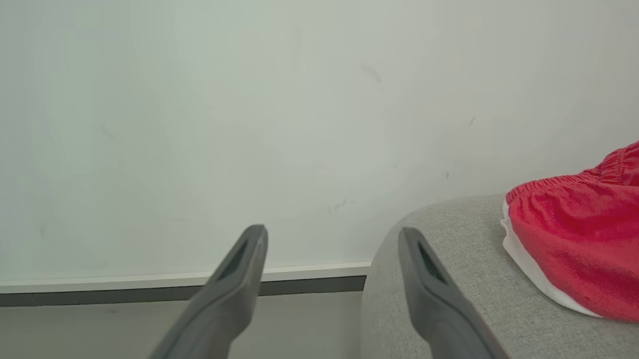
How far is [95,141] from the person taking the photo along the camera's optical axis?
1.860ft

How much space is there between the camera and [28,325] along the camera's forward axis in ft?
2.214

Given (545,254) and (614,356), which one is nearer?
(614,356)

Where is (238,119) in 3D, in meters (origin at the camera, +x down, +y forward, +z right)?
(-0.094, 0.545, -0.129)

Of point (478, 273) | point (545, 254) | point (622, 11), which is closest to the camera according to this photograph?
point (545, 254)

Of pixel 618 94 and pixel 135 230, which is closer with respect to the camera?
pixel 618 94

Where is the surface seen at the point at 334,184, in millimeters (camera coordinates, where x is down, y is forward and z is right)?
(9, 588, 25)

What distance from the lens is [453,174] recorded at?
0.573 m

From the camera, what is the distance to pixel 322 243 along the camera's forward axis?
25.30 inches

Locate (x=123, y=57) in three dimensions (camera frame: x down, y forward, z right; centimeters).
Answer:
(-17.7, 51.3, -28.6)

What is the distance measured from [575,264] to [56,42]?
0.670 metres

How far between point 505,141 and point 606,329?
43.2cm

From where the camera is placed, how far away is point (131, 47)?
507 mm

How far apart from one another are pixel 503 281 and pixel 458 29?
39.0 centimetres

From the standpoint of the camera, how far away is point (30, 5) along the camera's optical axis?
487mm

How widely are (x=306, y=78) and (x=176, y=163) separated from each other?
26.3cm

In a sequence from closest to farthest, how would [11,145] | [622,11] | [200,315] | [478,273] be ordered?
[200,315] → [478,273] → [622,11] → [11,145]

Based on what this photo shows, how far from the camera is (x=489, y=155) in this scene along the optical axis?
55.7 cm

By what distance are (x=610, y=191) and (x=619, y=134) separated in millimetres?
465

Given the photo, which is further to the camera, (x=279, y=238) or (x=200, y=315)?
(x=279, y=238)

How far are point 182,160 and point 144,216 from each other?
0.146 metres

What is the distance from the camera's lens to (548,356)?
164 millimetres

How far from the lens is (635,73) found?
48.9cm
